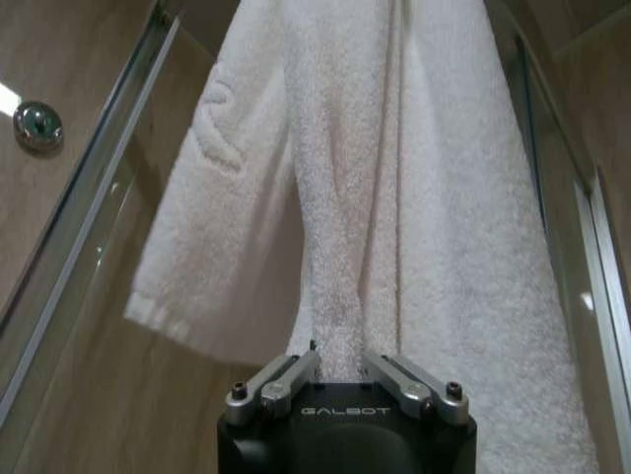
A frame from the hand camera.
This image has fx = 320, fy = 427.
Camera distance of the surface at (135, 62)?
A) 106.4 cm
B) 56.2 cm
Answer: B
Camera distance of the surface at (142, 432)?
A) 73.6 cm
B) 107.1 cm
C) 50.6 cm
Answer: A
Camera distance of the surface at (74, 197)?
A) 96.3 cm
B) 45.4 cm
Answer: B
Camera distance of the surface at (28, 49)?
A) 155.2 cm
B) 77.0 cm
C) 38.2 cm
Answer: B
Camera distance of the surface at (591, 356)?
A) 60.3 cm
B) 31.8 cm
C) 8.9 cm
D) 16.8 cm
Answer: A
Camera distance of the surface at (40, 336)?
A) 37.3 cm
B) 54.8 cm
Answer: A
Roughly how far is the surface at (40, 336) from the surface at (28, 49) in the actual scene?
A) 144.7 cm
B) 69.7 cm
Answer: B
